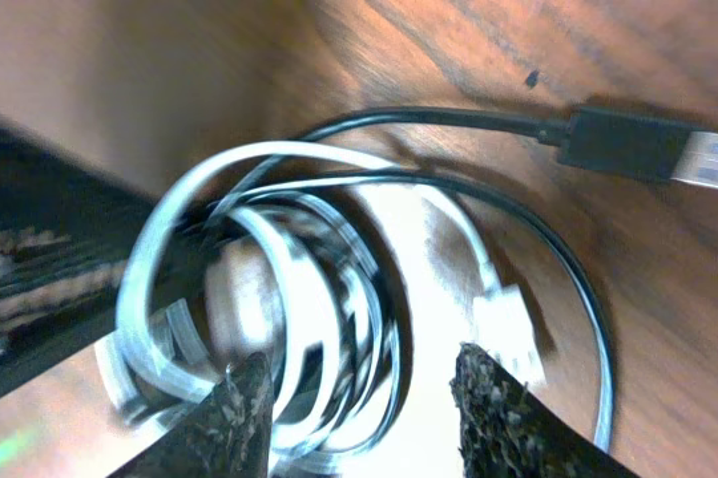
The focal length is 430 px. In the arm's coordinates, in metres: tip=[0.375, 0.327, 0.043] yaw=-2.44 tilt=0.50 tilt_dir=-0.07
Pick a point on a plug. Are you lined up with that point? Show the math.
Plug: pixel (500, 314)
Going straight down, the gripper lands at: (408, 334)
Error right in the image ~ 0.028 m
Error up in the image ~ 0.009 m
Image right, in the arm's axes = (cos(yaw), sin(yaw)) = (cos(-2.44), sin(-2.44)) = (-0.764, -0.645)
Image up, in the arm's axes = (-sin(yaw), cos(yaw)) = (0.645, -0.764)
Move = error right * image right + error up * image up = 0.028 * (-0.764, -0.645) + 0.009 * (0.645, -0.764) = (-0.016, -0.025) m
New position = tip + move = (0.375, 0.327) + (-0.016, -0.025) = (0.359, 0.302) m
Length of the move = sqrt((-0.016)**2 + (-0.025)**2) = 0.030 m
Lined up (within 0.02 m)? 0.030 >= 0.02, so no
